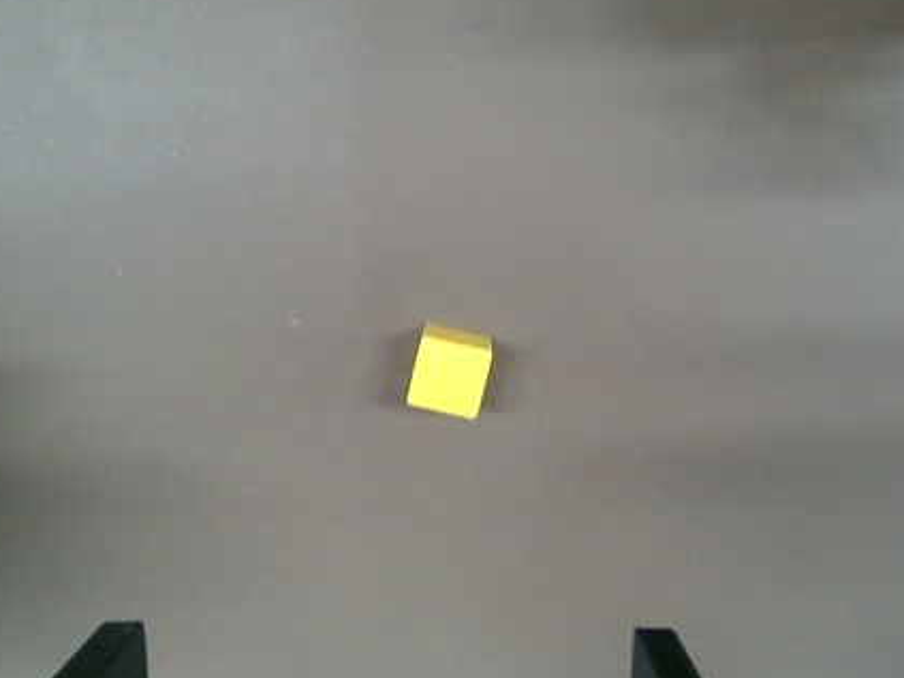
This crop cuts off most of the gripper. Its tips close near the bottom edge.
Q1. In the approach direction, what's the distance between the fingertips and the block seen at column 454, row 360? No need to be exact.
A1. 40 centimetres

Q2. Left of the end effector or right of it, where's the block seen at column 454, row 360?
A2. right

